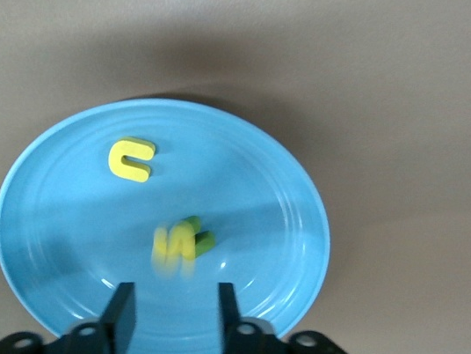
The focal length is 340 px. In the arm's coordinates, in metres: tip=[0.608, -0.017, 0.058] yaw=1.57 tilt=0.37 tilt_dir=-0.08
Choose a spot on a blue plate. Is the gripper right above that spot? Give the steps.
Blue plate: at (45, 211)
Where the gripper would land: (182, 233)
Offset right in the picture ≈ -0.083 m
Offset up in the picture ≈ 0.018 m
Picture right, in the arm's axes = (cos(yaw), sin(yaw)) = (cos(1.57), sin(1.57)) = (0.001, 1.000)
Picture up, in the arm's axes = (-sin(yaw), cos(yaw)) = (-1.000, 0.001)
Move = offset right * picture right + offset up * picture up = -0.083 * (0.001, 1.000) + 0.018 * (-1.000, 0.001) = (-0.018, -0.083) m
New position = tip + move = (0.608, -0.017) + (-0.018, -0.083) = (0.590, -0.100) m
Distance to move = sqrt((-0.018)^2 + (-0.083)^2) = 0.085 m
Lined up (within 0.02 m)? 0.085 >= 0.02, so no
